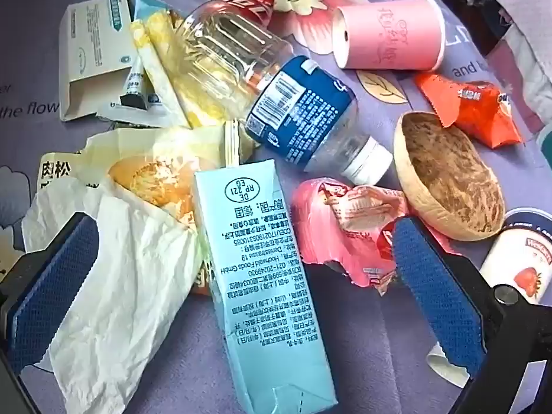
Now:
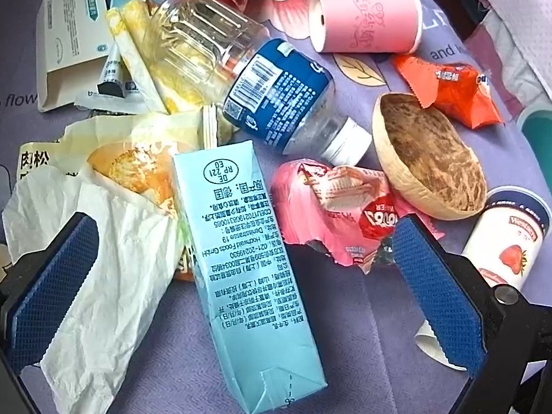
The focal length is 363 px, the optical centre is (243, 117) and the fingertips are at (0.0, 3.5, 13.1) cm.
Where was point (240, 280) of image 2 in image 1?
[257, 297]
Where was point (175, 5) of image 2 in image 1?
[199, 19]
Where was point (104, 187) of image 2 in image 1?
[125, 200]
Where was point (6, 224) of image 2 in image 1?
[25, 232]
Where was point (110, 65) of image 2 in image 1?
[133, 77]
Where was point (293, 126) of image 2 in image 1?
[315, 144]
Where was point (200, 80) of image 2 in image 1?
[223, 95]
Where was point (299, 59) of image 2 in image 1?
[323, 77]
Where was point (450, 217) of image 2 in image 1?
[467, 238]
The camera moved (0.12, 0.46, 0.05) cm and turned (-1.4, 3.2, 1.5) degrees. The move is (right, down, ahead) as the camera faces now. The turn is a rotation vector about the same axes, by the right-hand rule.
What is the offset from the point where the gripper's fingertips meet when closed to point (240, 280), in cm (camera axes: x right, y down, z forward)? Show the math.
In image 1: (257, 297)
Lens distortion: too large to triangulate
Depth ≈ 13.9 cm
Right of the camera ≈ -0.1 cm
Down from the camera ≈ 6.7 cm
Offset = (right, down, depth) − fingertips = (-0.1, 6.7, 13.9) − (0.0, 3.5, 13.1) = (-0.1, 3.2, 0.8) cm
Would closing now pinch that exact spot? no
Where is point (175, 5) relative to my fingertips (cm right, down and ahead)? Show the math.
In image 1: (199, 19)
Lens distortion: small
With the camera's turn undone = (199, 19) rotated by (1.4, -3.2, -1.5) degrees = (175, 10)
Shift in y = 10 − 5 = 5 px, too small to triangulate
Depth ≈ 23.2 cm
Right of the camera ≈ -4.6 cm
Down from the camera ≈ -7.5 cm
Offset = (right, down, depth) − fingertips = (-4.6, -7.5, 23.2) − (0.0, 3.5, 13.1) = (-4.6, -11.0, 10.1) cm
Would closing now pinch that exact spot? no
